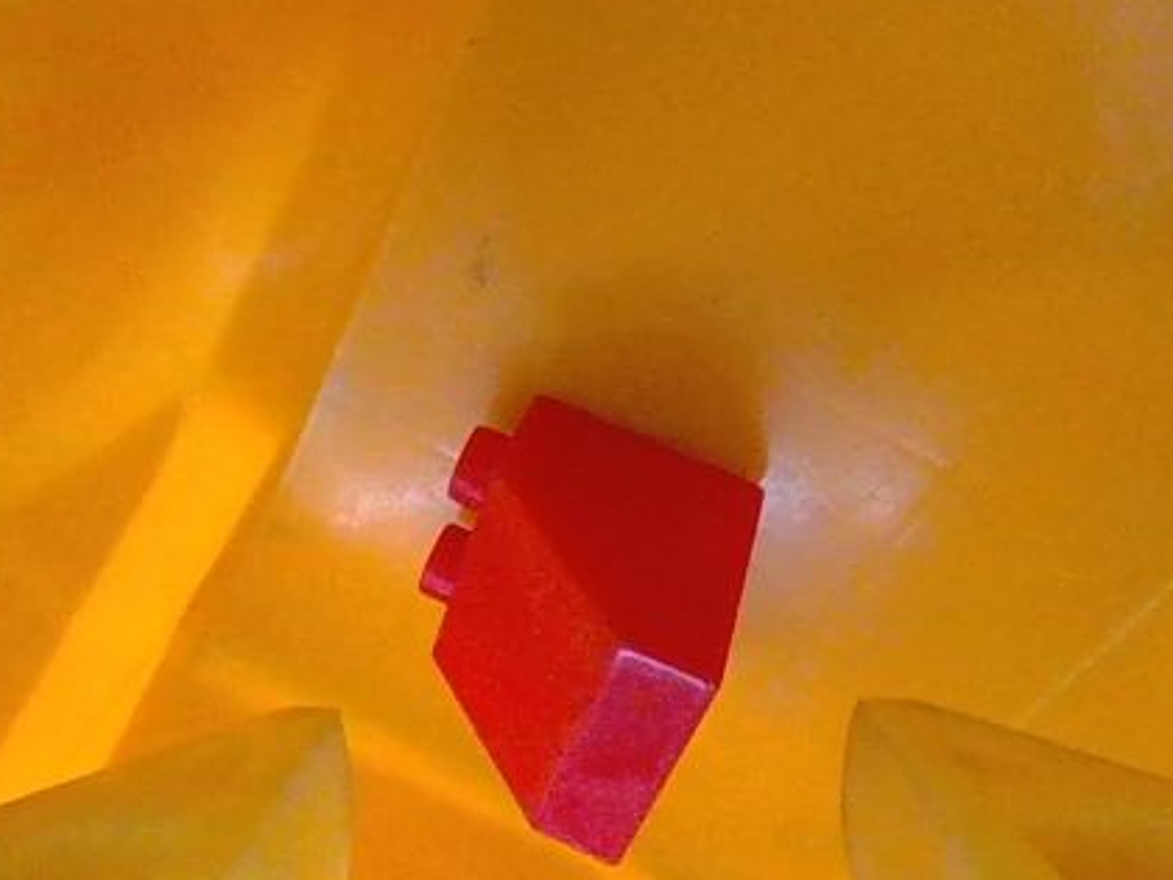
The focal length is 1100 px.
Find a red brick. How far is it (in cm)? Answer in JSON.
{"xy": [596, 610], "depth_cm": 9.7}
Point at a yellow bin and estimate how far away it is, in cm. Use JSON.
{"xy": [1009, 149], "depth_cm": 10.2}
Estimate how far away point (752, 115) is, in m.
0.10
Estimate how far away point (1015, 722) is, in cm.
13.3
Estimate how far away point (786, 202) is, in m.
0.11
